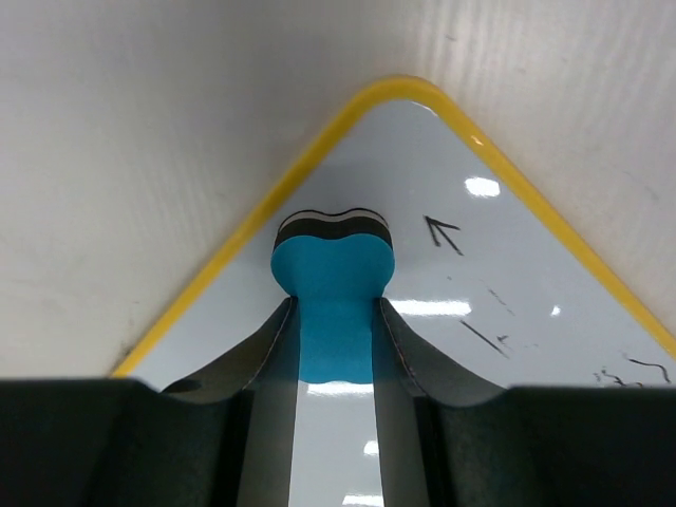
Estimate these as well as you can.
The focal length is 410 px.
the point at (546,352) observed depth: 0.184 m
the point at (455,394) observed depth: 0.067 m
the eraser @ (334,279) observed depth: 0.138 m
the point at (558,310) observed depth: 0.170 m
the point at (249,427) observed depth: 0.061 m
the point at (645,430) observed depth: 0.033 m
